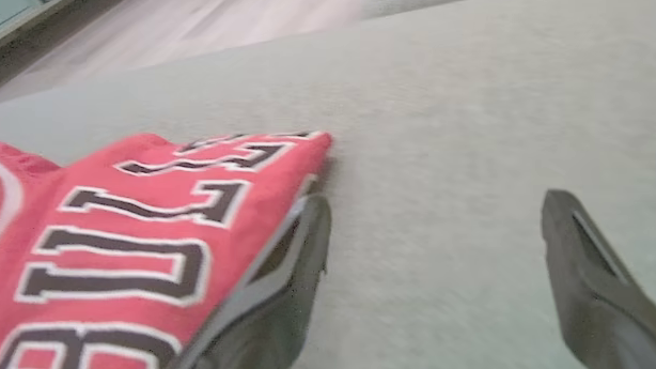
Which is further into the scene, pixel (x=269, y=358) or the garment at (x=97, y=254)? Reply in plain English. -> Of pixel (x=269, y=358) and the garment at (x=97, y=254), the one with the larger depth is the garment at (x=97, y=254).
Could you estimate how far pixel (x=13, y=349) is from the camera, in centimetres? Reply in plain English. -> Relative to the camera, pixel (x=13, y=349) sits at a depth of 16.4 centimetres.
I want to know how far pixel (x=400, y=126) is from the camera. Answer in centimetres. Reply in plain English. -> The camera is separated from pixel (x=400, y=126) by 24.6 centimetres.
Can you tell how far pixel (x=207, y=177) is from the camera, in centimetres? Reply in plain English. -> The depth of pixel (x=207, y=177) is 21.3 centimetres.
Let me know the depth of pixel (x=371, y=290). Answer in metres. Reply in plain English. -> Pixel (x=371, y=290) lies at roughly 0.182 metres from the camera.
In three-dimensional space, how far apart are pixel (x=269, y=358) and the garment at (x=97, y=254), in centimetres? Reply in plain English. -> distance from pixel (x=269, y=358) to the garment at (x=97, y=254) is roughly 11.9 centimetres
